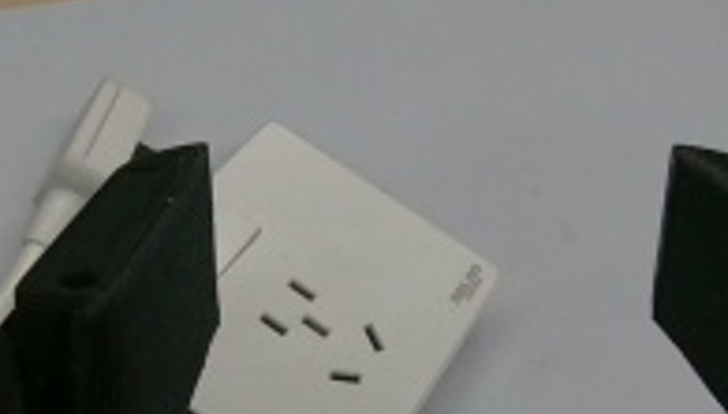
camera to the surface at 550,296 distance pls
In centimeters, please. Maybe 26.1 cm.
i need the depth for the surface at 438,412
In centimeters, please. 23.4 cm or so.
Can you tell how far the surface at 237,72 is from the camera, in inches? 11.4 in or so.
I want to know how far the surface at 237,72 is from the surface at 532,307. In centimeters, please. About 13.0 cm.
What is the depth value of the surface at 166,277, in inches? The depth is 3.4 in.
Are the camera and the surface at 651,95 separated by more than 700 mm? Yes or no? no
